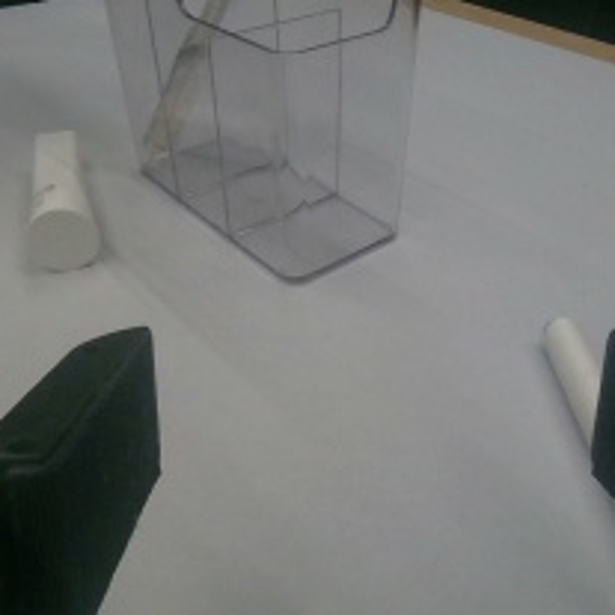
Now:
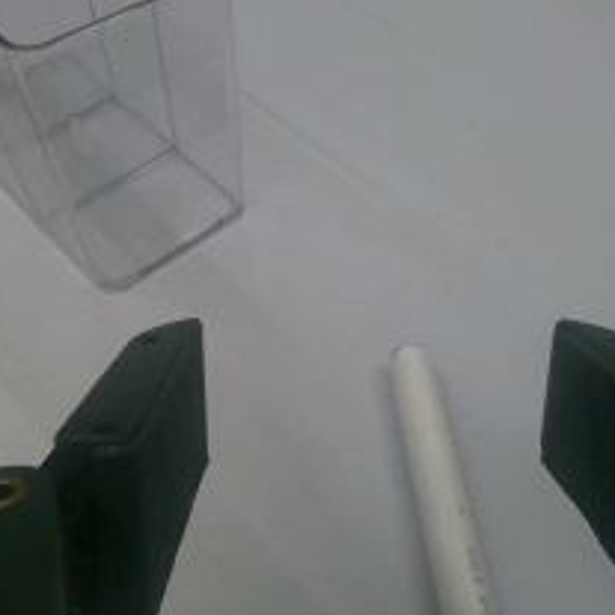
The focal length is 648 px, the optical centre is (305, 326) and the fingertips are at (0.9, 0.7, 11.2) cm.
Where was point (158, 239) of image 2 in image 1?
[329, 251]
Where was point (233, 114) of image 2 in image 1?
[400, 160]
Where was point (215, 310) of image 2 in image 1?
[379, 300]
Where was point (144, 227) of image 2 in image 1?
[316, 243]
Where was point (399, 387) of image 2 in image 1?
[556, 350]
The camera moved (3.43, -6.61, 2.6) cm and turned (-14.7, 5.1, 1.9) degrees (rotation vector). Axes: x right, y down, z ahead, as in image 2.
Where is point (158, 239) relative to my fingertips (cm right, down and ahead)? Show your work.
Same point in image 1: (329, 251)
Lens distortion: small
Corrected for the turn = (329, 251) rotated by (14.7, -5.1, -1.9) degrees = (265, 73)
Disparity in y = 73 - 239 = -166 px
Pixels from centre = 73 - 326 = -253 px
Depth = (focal length * move down - pixels from centre * move ahead) / disparity = (648 * (-6.61) - (-253) * 2.6) / (-166) = (-4283.28 - (-657.8)) / (-166) = -3625.48 / (-166) = 21.8 cm
Right of the camera = (x - centre x) * depth / focal length = (158 - 305) * 21.8 / 648 = -4.9 cm
Down from the camera = (y - centre y) * depth / focal length = (239 - 326) * 21.8 / 648 = -2.9 cm
From the fingertips = (right, down, depth) - fingertips = (-4.9, -2.9, 21.8) - (0.9, 0.7, 11.2) = (-5.8, -3.6, 10.6) cm
Between the fingers? no
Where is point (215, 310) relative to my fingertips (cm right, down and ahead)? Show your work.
Same point in image 1: (379, 300)
Lens distortion: small
Corrected for the turn = (379, 300) rotated by (14.7, -5.1, -1.9) degrees = (319, 127)
Disparity in y = 127 - 310 = -183 px
Pixels from centre = 127 - 326 = -199 px
Depth = (focal length * move down - pixels from centre * move ahead) / disparity = (648 * (-6.61) - (-199) * 2.6) / (-183) = (-4283.28 - (-517.4)) / (-183) = -3765.88 / (-183) = 20.6 cm
Right of the camera = (x - centre x) * depth / focal length = (215 - 305) * 20.6 / 648 = -2.9 cm
Down from the camera = (y - centre y) * depth / focal length = (310 - 326) * 20.6 / 648 = -0.5 cm
From the fingertips = (right, down, depth) - fingertips = (-2.9, -0.5, 20.6) - (0.9, 0.7, 11.2) = (-3.8, -1.2, 9.4) cm
Between the fingers? no
